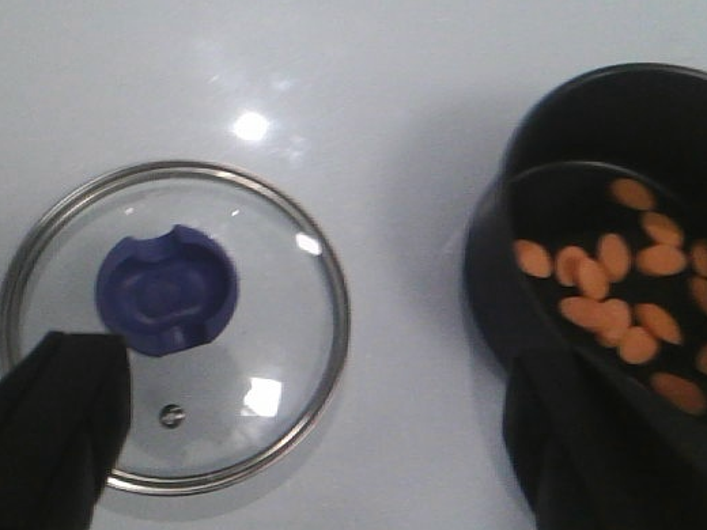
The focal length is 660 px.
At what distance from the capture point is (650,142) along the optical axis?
0.362 meters

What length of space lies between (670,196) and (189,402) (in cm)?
28.7

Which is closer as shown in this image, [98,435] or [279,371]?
[98,435]

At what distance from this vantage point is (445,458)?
33.5 cm

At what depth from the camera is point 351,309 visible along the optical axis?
354 millimetres

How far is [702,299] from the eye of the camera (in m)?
0.372

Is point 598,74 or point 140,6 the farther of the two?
point 140,6

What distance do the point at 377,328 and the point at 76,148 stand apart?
19.3 centimetres

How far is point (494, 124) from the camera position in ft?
1.309

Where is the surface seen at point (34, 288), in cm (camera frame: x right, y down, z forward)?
(-16.3, 1.2, 33.7)

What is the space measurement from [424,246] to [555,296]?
74mm

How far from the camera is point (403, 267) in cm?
36.4

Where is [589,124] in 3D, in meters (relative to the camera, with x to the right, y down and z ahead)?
(0.122, -0.073, 0.349)

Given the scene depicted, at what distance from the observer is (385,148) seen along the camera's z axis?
386mm

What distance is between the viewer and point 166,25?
0.395 metres

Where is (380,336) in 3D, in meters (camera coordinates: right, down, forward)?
(0.014, 0.037, 0.351)

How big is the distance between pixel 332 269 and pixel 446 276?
6.3 cm

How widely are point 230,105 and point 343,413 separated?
18.6cm

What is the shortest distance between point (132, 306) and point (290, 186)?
12.3 centimetres

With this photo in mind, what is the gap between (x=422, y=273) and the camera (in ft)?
1.195

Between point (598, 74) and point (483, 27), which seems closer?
point (598, 74)

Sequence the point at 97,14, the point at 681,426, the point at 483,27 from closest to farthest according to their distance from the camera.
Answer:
the point at 681,426 < the point at 97,14 < the point at 483,27

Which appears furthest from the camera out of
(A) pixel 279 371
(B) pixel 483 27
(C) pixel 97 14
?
(B) pixel 483 27
